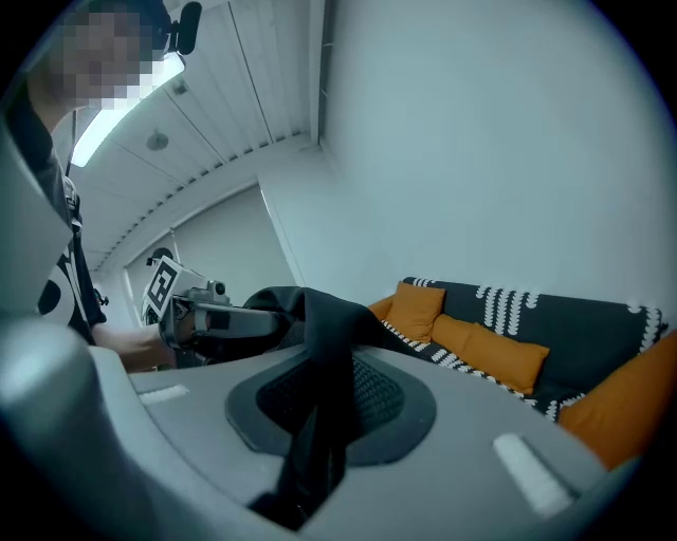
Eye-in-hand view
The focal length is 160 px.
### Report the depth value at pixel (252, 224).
From where the picture was taken, pixel (252, 224) is about 2.12 meters away.

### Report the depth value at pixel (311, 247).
From where the picture was taken, pixel (311, 247) is about 2.04 meters away.

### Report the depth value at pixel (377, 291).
From where the picture was taken, pixel (377, 291) is about 2.06 meters away.

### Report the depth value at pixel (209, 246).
From where the picture was taken, pixel (209, 246) is about 2.07 meters away.

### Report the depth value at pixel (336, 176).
From where the picture was taken, pixel (336, 176) is about 1.99 meters away.

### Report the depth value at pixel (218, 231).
From where the picture was taken, pixel (218, 231) is about 2.08 meters away.

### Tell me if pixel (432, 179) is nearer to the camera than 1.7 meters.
yep

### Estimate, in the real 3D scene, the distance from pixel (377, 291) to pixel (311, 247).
The 3D distance between pixel (377, 291) and pixel (311, 247) comes to 1.02 meters.

